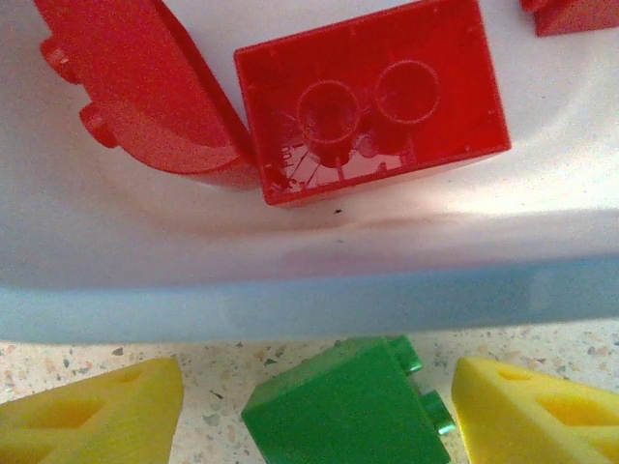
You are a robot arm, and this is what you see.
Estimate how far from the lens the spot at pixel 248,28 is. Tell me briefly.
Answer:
The distance between the lens and the spot at pixel 248,28 is 9.9 cm.
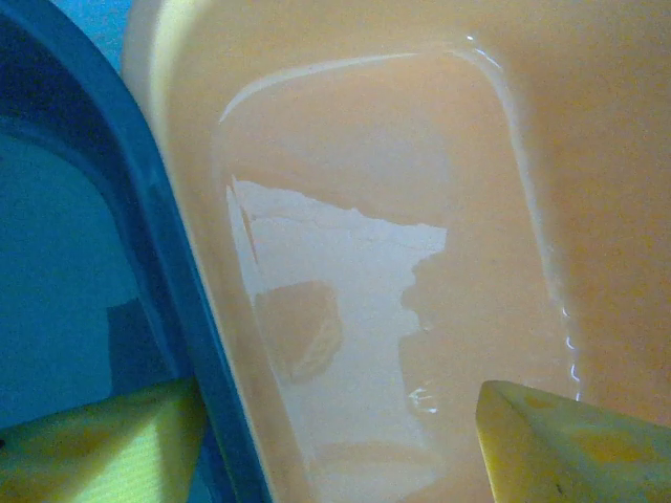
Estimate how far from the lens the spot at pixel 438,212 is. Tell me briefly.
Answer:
The distance between the lens and the spot at pixel 438,212 is 16.6 cm.
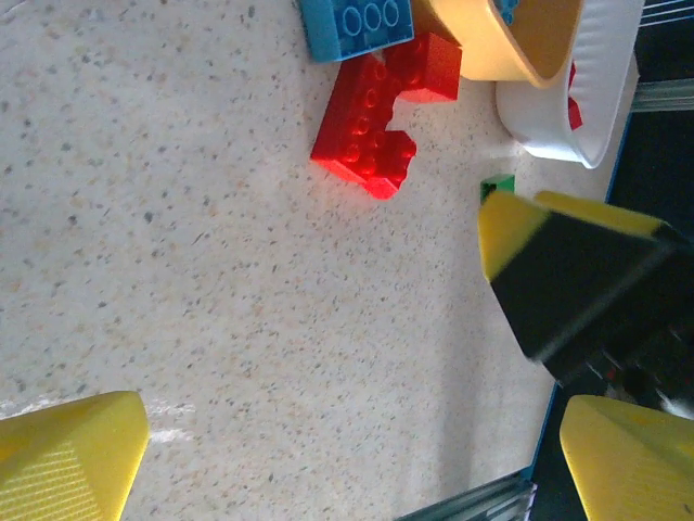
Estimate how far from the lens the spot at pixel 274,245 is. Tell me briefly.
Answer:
The distance between the lens and the spot at pixel 274,245 is 22.8 cm.
